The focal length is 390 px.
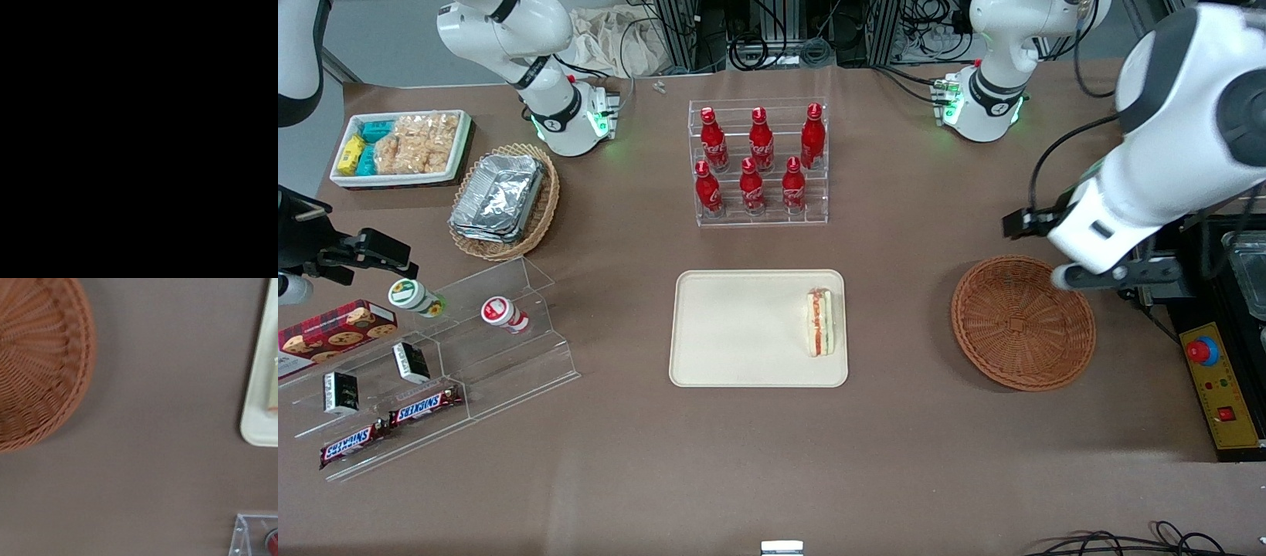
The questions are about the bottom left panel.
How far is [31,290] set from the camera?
1.584 feet

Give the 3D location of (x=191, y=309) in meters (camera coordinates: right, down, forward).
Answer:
(0.066, -0.141, 0.530)

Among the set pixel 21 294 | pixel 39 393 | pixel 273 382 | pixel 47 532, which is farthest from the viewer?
pixel 47 532

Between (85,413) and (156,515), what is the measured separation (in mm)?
205

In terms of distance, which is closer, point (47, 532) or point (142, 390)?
point (142, 390)

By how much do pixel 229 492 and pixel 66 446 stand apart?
262 mm

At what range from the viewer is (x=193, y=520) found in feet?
2.116

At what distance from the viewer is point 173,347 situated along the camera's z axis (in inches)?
21.44

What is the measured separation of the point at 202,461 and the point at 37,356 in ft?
0.949

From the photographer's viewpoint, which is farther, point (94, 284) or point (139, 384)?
point (139, 384)

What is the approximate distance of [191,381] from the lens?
0.564 m

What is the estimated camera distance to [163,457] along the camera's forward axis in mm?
600

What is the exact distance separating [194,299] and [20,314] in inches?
8.95

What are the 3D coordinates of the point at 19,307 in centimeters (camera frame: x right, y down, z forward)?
(-15.5, -14.3, 49.0)

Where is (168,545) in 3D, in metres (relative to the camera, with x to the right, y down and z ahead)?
(0.047, 0.212, 0.658)

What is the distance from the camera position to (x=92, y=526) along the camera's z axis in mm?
629

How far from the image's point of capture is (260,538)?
66.6 cm

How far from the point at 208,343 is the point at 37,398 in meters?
0.244

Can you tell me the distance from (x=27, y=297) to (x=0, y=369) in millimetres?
106

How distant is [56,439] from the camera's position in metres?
0.569

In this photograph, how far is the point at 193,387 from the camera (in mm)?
567

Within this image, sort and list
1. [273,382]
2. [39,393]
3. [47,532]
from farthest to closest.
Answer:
[47,532] > [273,382] > [39,393]

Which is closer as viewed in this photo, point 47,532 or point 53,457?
point 53,457
